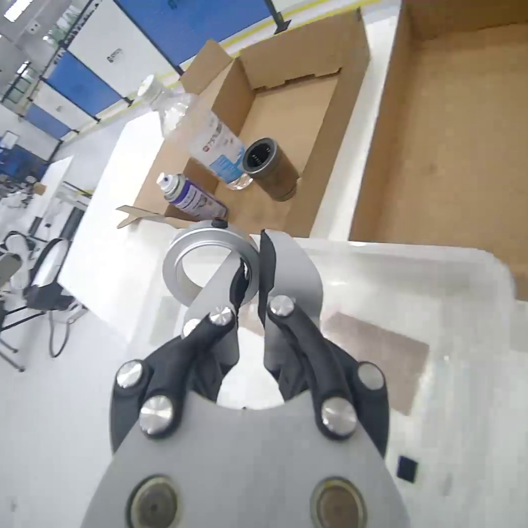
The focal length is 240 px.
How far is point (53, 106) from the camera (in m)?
4.78
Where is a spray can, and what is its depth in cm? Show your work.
Pixel: (181, 191)
Edges: (182, 210), (199, 187)
Size in the image = √((199 - 182)² + (210 - 187)²) = 29 px
Physical size ≈ 4.0 cm
Depth = focal length · physical size / size in the image = 240 · 4.0 / 29 = 33.1 cm
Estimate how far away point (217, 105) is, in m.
0.40
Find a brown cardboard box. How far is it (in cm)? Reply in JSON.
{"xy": [470, 162], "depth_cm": 21.8}
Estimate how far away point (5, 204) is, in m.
2.54
